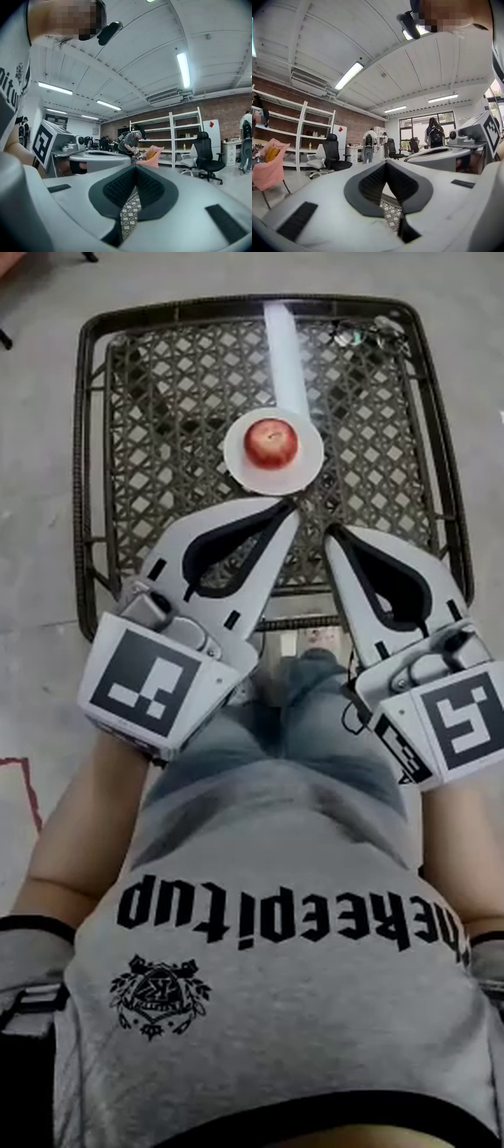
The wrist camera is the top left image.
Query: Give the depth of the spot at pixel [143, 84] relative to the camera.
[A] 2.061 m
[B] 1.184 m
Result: [A]
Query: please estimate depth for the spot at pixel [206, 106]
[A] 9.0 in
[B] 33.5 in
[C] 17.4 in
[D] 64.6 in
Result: [D]
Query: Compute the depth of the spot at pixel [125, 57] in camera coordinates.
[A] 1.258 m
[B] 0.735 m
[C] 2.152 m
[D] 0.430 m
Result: [A]
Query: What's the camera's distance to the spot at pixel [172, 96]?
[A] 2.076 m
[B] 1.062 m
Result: [A]
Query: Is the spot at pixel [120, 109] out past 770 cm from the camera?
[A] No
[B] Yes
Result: [A]
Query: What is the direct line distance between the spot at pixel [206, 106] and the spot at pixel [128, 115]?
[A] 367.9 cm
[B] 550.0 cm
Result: [A]
